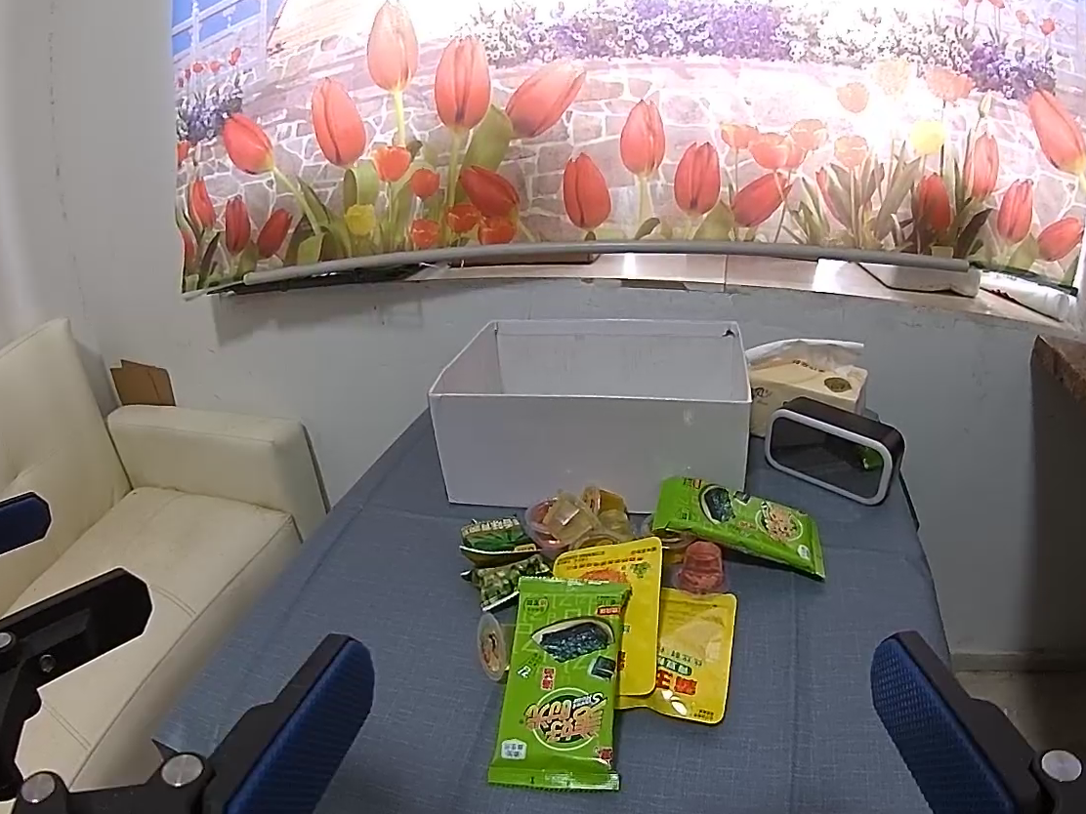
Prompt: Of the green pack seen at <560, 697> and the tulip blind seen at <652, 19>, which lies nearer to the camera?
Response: The green pack is nearer.

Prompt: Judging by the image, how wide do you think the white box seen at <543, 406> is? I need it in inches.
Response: Probably around 11.1 in.

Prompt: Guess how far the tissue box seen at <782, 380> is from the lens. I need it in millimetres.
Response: Around 631 mm.

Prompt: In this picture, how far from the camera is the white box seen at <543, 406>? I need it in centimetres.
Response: Maybe 51.0 cm.

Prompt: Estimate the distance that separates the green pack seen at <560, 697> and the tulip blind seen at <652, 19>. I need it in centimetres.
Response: Best guess: 73.5 cm.

